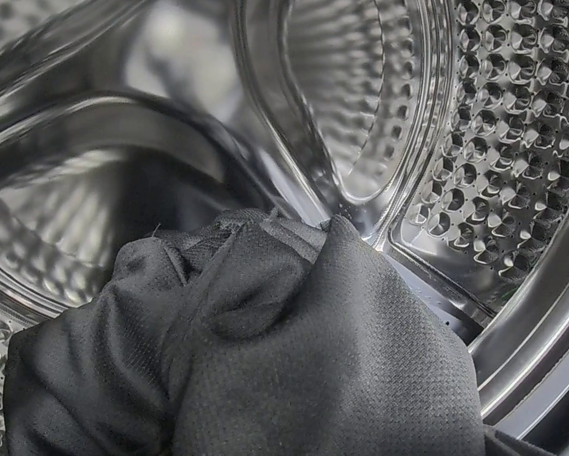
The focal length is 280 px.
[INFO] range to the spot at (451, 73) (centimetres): 25
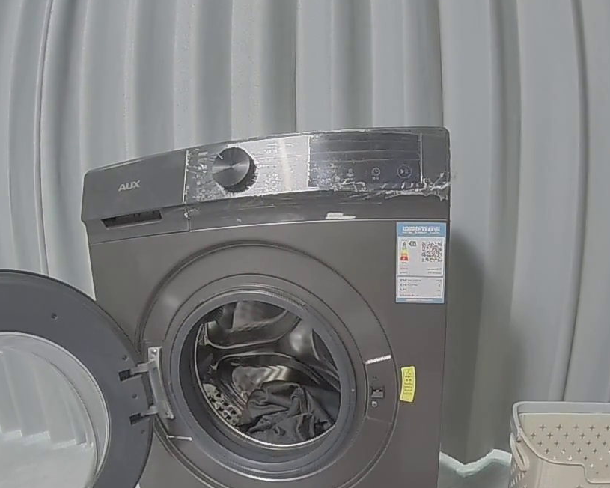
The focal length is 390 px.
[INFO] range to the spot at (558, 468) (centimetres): 46
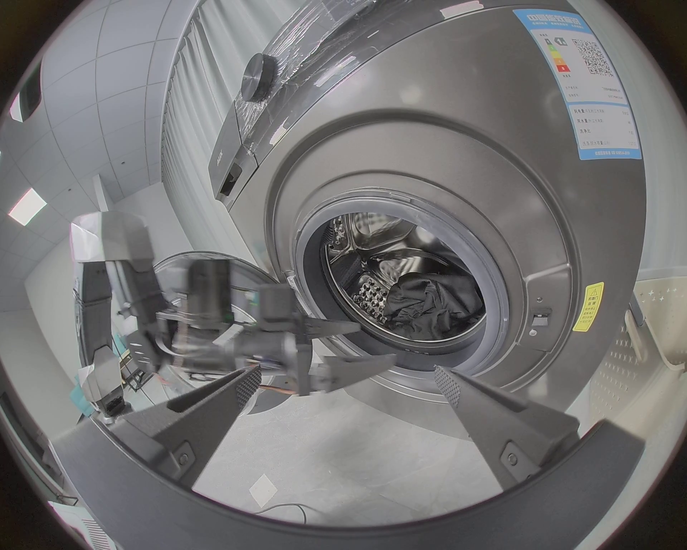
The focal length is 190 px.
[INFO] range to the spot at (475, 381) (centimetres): 7
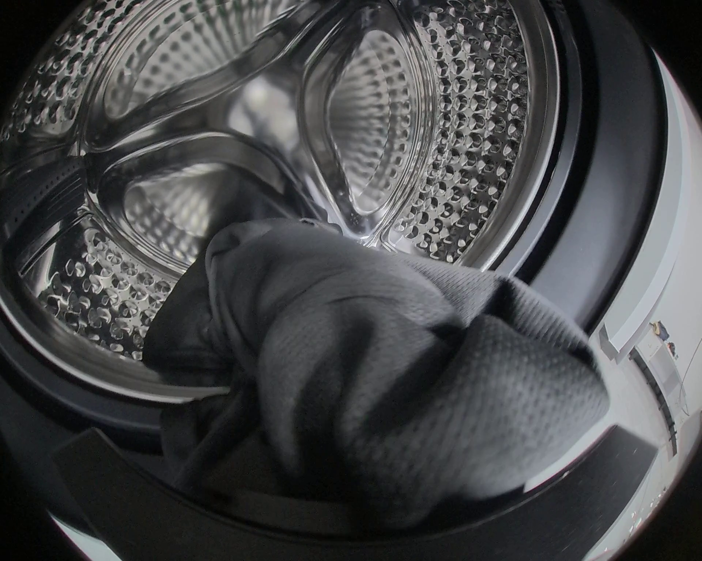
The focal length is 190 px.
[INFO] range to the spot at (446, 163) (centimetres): 24
